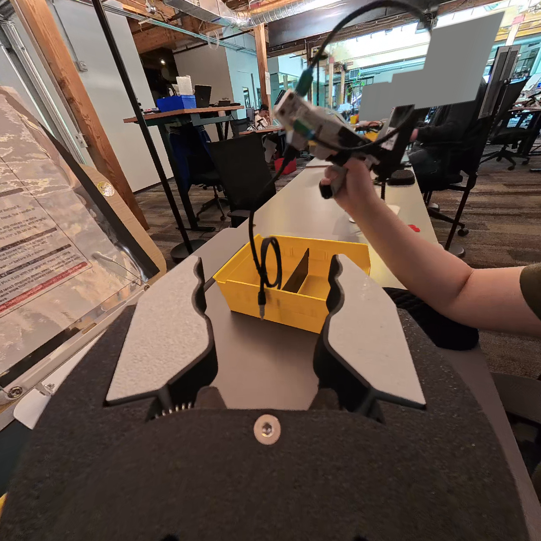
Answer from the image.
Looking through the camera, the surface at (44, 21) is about 190 cm away.
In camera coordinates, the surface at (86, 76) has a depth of 379 cm.
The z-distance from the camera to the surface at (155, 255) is 44 cm.
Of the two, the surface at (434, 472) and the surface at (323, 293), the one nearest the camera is the surface at (434, 472).
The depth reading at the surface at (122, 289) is 37 cm.
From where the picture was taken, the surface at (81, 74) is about 373 cm away.
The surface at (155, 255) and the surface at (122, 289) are 9 cm apart.
